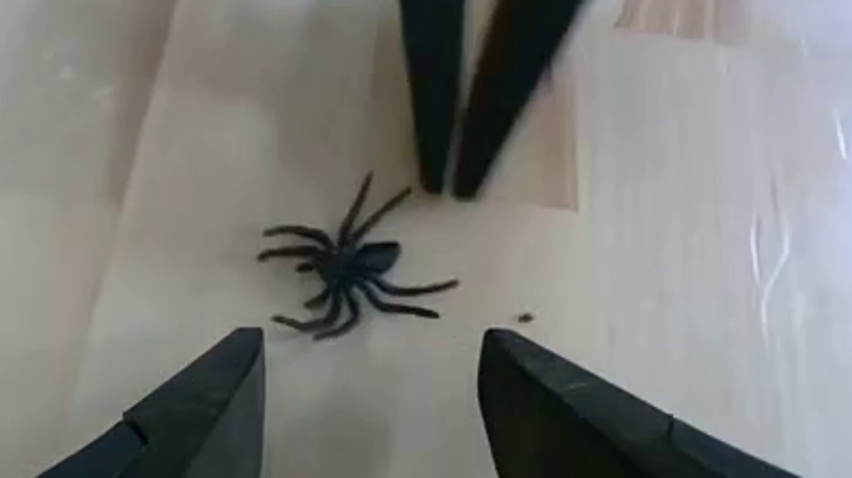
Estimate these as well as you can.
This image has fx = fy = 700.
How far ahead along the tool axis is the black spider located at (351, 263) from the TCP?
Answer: Around 0.024 m forward.
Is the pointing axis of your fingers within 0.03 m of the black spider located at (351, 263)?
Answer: yes
